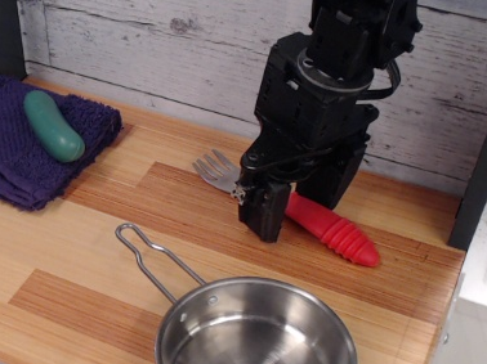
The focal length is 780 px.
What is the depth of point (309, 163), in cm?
45.2
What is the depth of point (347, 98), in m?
0.415
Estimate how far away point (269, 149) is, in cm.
42.8
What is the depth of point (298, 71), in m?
0.410
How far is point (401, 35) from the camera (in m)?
0.389
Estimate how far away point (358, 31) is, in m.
0.378
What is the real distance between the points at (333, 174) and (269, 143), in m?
0.066
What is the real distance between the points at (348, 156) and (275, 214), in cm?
6.1
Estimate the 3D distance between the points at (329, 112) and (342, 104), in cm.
1.0
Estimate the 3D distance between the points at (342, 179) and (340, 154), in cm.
1.6
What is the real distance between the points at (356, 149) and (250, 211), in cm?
7.1
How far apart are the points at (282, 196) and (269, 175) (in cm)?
1.5
